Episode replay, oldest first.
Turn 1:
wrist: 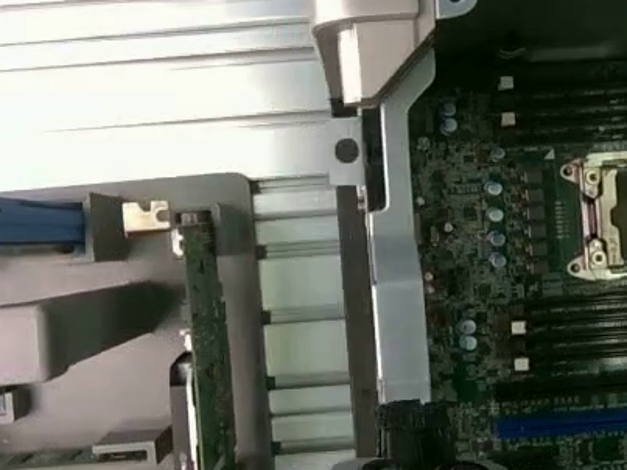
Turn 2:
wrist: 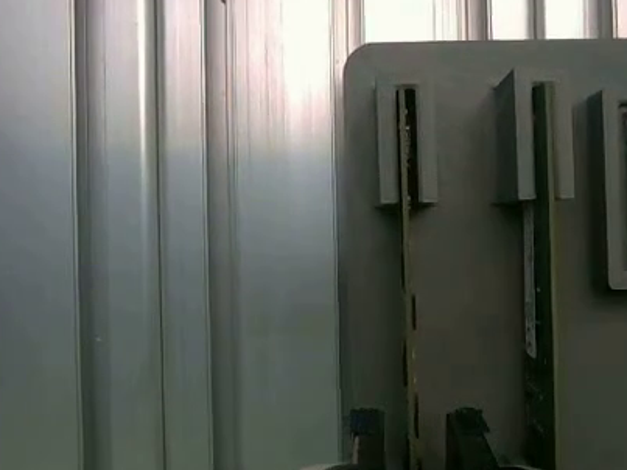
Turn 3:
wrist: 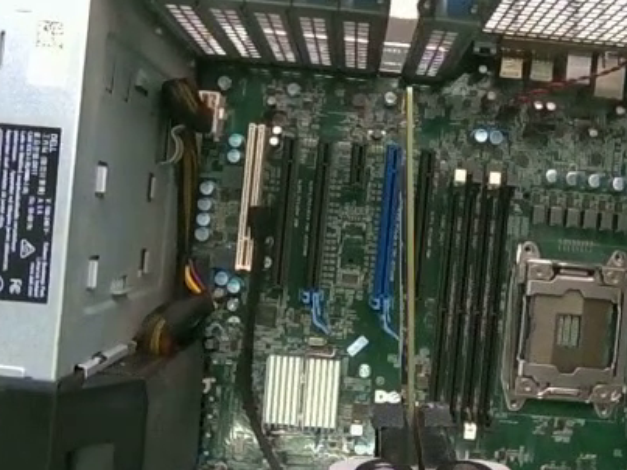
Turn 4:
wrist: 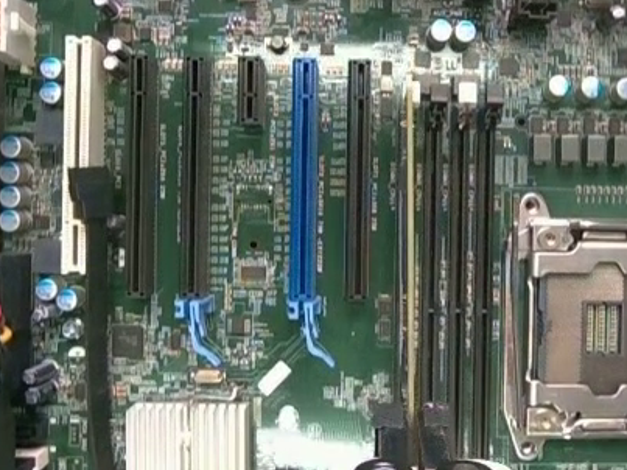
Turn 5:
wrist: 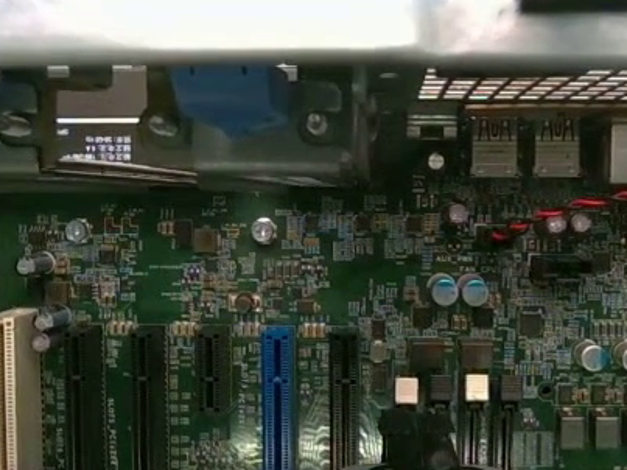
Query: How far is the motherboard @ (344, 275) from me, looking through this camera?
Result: about 7.6 inches
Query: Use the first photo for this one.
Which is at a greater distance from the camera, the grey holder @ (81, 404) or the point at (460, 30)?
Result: the grey holder @ (81, 404)
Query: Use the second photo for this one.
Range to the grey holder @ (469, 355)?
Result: about 7.1 inches
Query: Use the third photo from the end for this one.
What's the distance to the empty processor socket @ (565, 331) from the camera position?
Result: about 14.2 inches
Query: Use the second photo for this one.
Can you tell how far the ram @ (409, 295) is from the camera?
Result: about 6.6 inches
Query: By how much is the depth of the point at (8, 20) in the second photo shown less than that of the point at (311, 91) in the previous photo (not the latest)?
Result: 1.2 inches
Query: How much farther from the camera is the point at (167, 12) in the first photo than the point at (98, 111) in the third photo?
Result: 5.2 inches
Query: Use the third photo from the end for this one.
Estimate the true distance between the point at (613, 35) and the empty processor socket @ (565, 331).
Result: about 6.8 inches
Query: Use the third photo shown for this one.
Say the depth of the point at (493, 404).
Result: about 14.4 inches
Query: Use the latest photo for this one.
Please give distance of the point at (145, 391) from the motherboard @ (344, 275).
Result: about 2.8 inches
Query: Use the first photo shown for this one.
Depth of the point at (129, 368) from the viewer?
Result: about 14.7 inches
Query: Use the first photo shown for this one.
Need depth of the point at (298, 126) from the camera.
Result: about 14.8 inches
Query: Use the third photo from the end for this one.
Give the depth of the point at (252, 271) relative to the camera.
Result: about 14.3 inches
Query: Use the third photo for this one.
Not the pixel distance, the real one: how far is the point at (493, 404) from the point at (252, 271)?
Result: about 6.5 inches
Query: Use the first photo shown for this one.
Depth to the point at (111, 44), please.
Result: about 15.2 inches
